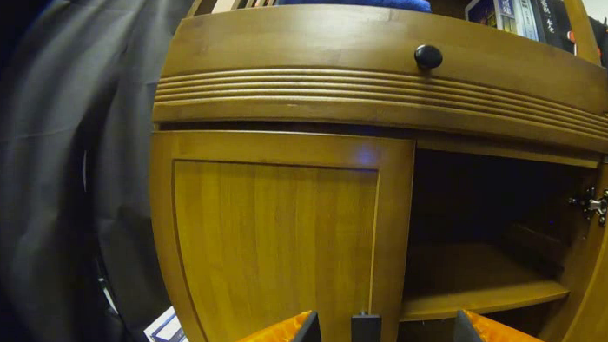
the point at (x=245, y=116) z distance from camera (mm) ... 245
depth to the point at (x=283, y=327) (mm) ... 125
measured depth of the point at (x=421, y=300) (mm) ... 267
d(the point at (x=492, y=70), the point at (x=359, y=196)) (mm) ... 189
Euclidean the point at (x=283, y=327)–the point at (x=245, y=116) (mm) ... 192
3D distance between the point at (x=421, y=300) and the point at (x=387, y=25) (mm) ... 338
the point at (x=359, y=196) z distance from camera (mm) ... 243
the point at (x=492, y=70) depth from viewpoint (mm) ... 203
